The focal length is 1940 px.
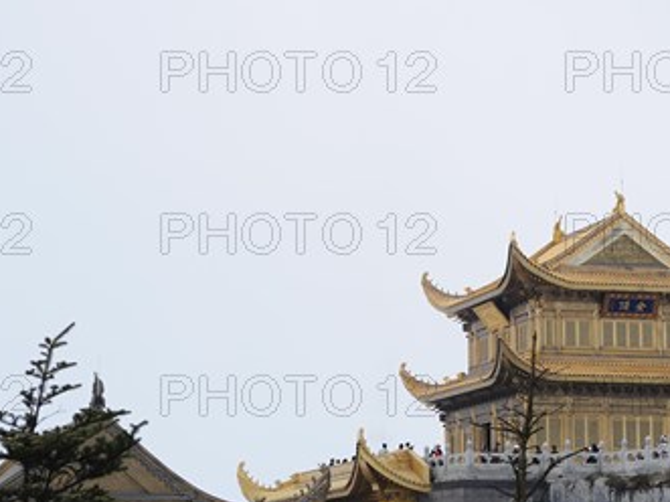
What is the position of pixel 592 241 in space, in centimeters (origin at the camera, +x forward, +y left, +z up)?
(5384, -713, 25)

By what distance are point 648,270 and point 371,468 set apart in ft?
35.3

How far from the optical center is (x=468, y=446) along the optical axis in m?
53.2

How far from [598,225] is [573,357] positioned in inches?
166

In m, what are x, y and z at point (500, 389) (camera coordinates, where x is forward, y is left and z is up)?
(53.23, -4.56, -3.81)

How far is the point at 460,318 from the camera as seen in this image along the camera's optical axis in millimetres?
58774

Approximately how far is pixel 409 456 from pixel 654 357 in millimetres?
8379

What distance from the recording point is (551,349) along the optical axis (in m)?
52.2

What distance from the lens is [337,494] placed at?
168 feet

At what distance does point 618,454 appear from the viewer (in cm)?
4556

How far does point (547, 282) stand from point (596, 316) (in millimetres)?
1827

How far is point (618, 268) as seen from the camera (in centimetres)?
5344

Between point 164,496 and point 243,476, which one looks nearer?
point 164,496

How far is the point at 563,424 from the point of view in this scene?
5141cm

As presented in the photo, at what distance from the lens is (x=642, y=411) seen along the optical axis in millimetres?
52174

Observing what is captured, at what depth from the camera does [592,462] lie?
4653cm

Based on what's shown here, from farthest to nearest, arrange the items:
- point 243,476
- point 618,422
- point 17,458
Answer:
point 243,476
point 618,422
point 17,458

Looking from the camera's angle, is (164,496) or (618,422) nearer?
(164,496)

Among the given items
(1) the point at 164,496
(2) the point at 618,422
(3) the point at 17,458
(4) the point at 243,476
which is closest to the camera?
(3) the point at 17,458

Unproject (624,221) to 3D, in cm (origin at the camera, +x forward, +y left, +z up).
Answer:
(5406, -806, 82)

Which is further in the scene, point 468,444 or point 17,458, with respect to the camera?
point 468,444

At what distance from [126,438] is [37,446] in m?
1.30

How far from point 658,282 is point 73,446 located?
94.4 ft
